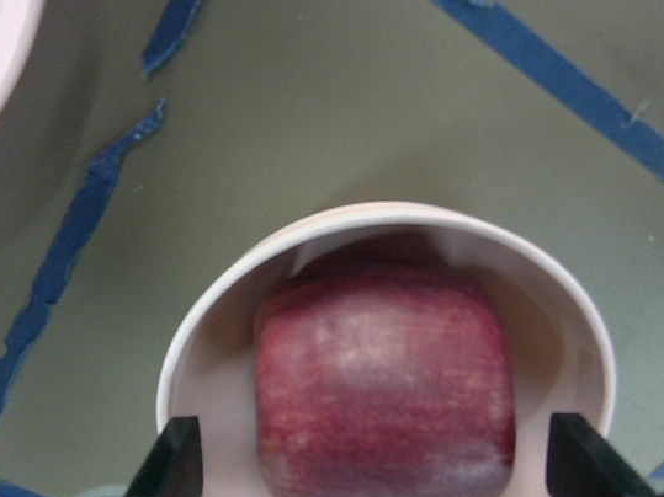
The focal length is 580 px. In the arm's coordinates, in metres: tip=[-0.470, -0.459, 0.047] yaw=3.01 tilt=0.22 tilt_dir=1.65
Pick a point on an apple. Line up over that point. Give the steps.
Apple: at (384, 378)
Where the gripper would land: (371, 432)
Offset right in the image ≈ 0.001 m
Offset up in the image ≈ 0.028 m
Image right, in the arm's axes = (cos(yaw), sin(yaw)) = (cos(3.01), sin(3.01)) = (-0.991, 0.131)
Image up, in the arm's axes = (-sin(yaw), cos(yaw)) = (-0.131, -0.991)
Move = offset right × image right + offset up × image up = 0.001 × (-0.991, 0.131) + 0.028 × (-0.131, -0.991) = (-0.005, -0.028) m
New position = tip + move = (-0.470, -0.459) + (-0.005, -0.028) = (-0.475, -0.487) m
Distance to move = √((-0.005)² + (-0.028)²) = 0.028 m
Lined up before moving (within 0.02 m)? 0.028 ≥ 0.02, so no
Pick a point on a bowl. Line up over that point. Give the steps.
Bowl: at (562, 362)
Where the gripper would land: (371, 432)
Offset right in the image ≈ 0.053 m
Offset up in the image ≈ 0.018 m
Image right, in the arm's axes = (cos(yaw), sin(yaw)) = (cos(3.01), sin(3.01)) = (-0.991, 0.131)
Image up, in the arm's axes = (-sin(yaw), cos(yaw)) = (-0.131, -0.991)
Move = offset right × image right + offset up × image up = 0.053 × (-0.991, 0.131) + 0.018 × (-0.131, -0.991) = (-0.055, -0.011) m
New position = tip + move = (-0.470, -0.459) + (-0.055, -0.011) = (-0.525, -0.470) m
Distance to move = √((-0.055)² + (-0.011)²) = 0.056 m
Lined up before moving (within 0.02 m)? 0.056 ≥ 0.02, so no
